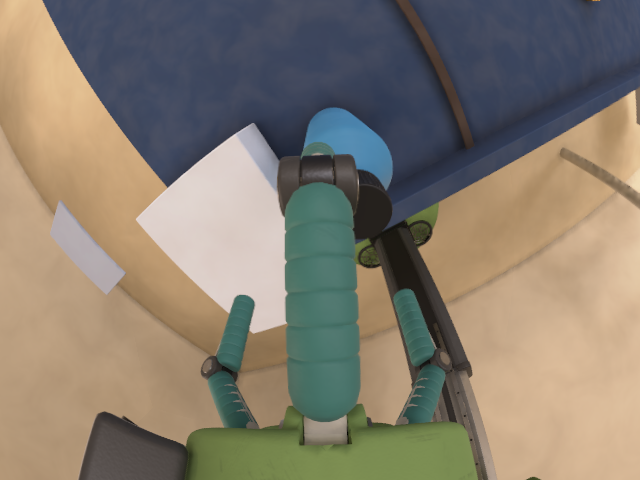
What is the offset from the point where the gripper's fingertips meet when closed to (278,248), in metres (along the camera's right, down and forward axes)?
(-0.053, -0.002, 0.174)

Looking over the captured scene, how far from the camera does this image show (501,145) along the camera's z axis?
25.7 centimetres

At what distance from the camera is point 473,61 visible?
230mm

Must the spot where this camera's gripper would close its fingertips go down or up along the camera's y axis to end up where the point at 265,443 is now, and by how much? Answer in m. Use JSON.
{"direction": "down", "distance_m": 0.022}

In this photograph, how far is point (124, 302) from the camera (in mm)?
1544

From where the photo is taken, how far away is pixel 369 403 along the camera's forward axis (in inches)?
56.04

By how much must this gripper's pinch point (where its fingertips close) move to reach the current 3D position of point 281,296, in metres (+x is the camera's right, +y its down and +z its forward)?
(-0.059, 0.071, 0.226)

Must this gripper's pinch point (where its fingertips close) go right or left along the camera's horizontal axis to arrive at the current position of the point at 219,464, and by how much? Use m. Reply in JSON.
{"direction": "left", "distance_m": 0.020}

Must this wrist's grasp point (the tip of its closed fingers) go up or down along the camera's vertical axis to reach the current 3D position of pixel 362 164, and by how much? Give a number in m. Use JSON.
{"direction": "up", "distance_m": 0.057}

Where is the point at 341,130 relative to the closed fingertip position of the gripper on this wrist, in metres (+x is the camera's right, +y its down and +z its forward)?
(0.013, -0.084, 0.018)

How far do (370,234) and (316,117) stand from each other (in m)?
0.180

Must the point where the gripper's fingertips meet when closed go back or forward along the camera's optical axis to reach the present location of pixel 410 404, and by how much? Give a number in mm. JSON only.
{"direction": "back", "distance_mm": 51}

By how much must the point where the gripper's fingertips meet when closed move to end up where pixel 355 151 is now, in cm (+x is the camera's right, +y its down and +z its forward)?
(2.0, -6.6, 1.1)

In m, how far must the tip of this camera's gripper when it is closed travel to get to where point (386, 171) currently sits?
0.077

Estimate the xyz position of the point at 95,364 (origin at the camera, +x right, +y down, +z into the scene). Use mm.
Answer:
(-1581, 877, 1069)

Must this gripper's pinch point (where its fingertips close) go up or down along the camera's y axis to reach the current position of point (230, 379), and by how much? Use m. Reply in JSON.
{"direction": "down", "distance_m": 0.055}

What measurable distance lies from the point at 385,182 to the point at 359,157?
1.19 inches

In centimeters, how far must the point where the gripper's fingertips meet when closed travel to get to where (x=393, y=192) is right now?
23.3

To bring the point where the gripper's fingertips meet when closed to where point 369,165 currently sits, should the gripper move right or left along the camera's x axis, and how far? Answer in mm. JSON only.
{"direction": "right", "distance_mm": 28}
